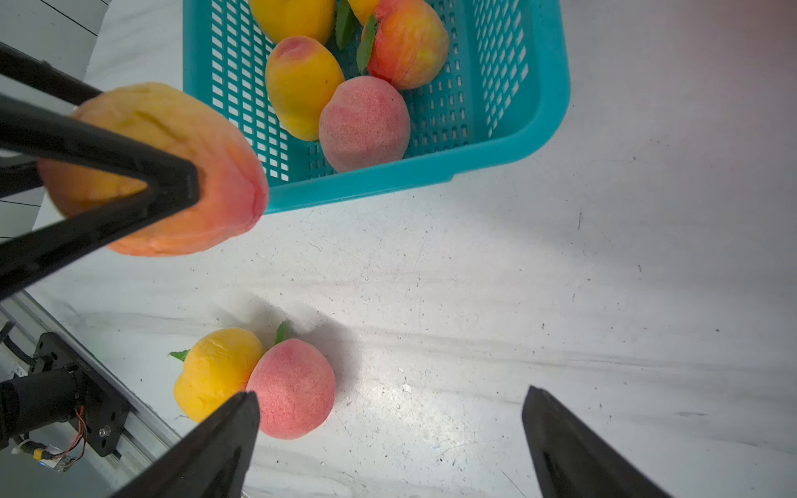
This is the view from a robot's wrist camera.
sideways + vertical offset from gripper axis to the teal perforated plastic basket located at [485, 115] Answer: 8.3 cm to the right, 7.7 cm up
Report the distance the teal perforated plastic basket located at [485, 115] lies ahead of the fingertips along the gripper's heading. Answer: 21.0 cm
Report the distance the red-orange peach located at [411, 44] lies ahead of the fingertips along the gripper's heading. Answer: 19.5 cm
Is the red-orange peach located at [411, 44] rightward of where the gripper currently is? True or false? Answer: True
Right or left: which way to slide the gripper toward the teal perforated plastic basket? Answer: Right
